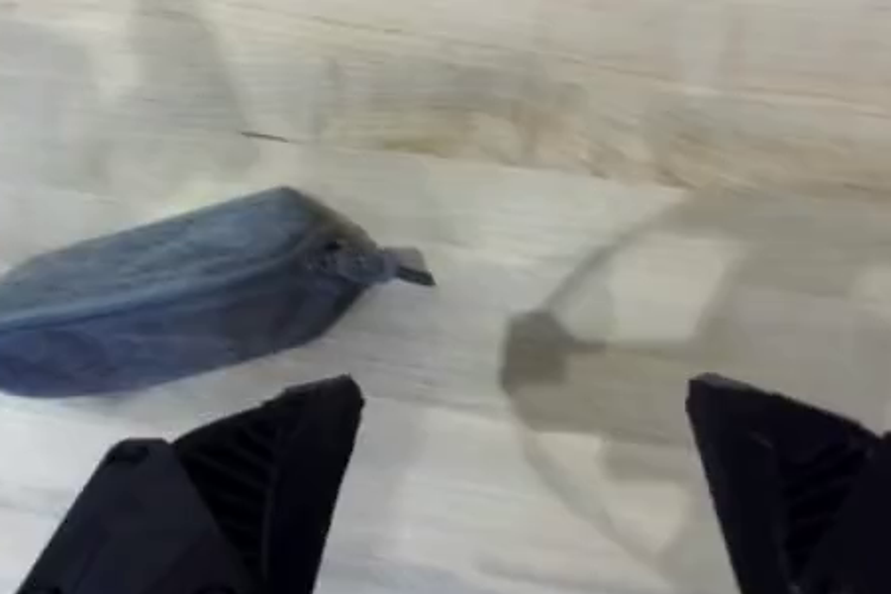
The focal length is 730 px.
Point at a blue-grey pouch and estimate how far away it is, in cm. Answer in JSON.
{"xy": [200, 290], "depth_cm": 32.7}
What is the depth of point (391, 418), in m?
0.408
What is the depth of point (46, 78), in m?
0.420
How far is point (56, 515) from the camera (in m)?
0.449
